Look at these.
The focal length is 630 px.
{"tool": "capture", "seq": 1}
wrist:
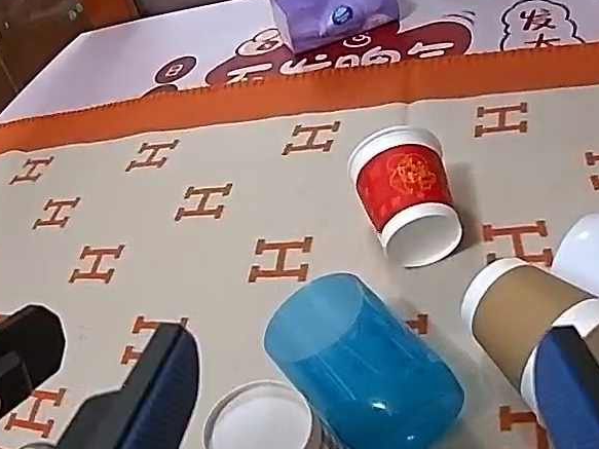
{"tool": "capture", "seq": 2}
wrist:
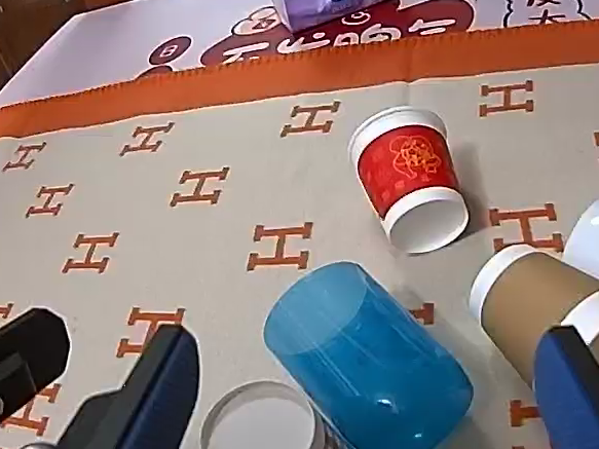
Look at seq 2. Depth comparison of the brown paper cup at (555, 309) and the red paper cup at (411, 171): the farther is the red paper cup.
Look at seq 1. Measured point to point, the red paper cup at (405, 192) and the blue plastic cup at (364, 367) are 132 mm apart.
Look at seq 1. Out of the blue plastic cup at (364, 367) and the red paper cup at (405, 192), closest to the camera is the blue plastic cup.
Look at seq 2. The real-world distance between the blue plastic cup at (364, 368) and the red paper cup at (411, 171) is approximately 138 mm.
